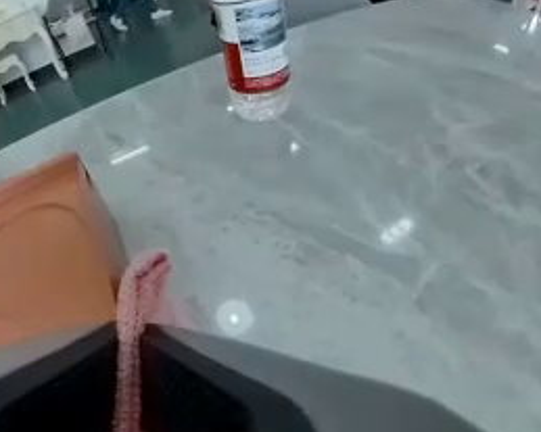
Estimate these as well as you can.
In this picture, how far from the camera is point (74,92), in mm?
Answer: That's 2064 mm.
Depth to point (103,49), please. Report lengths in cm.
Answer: Roughly 264.1 cm.
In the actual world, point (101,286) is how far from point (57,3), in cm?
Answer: Estimated: 322.7 cm.
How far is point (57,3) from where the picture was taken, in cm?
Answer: Depth: 200.2 cm.
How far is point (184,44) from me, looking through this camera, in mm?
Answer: I'd estimate 2483 mm.
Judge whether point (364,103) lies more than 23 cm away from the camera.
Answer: Yes
